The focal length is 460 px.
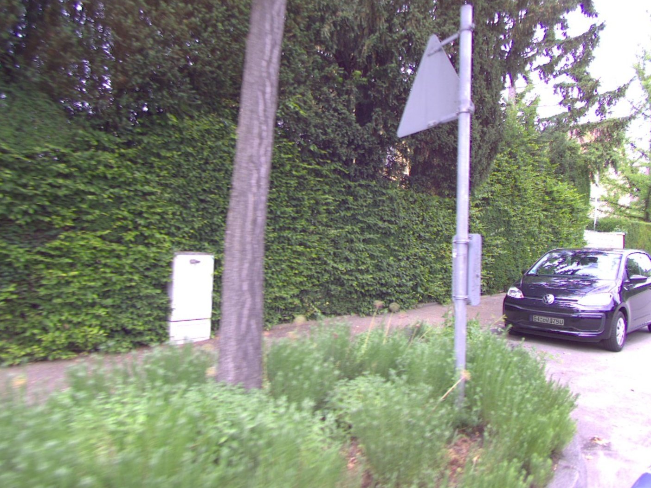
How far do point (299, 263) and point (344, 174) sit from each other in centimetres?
178

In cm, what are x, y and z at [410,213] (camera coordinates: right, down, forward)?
(165, -57, 911)

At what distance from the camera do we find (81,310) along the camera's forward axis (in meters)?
4.95

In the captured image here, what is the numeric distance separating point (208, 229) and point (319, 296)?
242 centimetres

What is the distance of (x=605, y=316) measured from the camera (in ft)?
22.2

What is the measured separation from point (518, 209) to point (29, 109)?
11395 millimetres

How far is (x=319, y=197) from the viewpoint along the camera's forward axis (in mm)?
7377

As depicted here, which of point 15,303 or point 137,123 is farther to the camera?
point 137,123

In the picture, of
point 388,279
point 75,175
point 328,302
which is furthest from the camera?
point 388,279

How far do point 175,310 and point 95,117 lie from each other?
2.39 metres

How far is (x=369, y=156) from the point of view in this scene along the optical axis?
7989 millimetres

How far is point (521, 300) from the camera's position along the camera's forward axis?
24.4 feet

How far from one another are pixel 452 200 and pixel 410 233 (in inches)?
62.2

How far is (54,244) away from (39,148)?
972 mm

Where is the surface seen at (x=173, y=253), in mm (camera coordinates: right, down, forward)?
(-1891, 114, 5609)

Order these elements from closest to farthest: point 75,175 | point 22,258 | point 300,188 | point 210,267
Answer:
point 22,258
point 75,175
point 210,267
point 300,188

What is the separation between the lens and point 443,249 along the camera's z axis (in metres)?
10.0

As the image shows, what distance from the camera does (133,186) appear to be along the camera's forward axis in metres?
5.22

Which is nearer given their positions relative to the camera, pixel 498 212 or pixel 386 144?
pixel 386 144

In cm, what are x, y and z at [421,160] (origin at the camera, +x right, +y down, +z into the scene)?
(189, -160, 928)

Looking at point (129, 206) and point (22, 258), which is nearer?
point (22, 258)

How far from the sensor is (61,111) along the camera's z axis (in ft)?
15.5

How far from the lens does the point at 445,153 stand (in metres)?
9.07
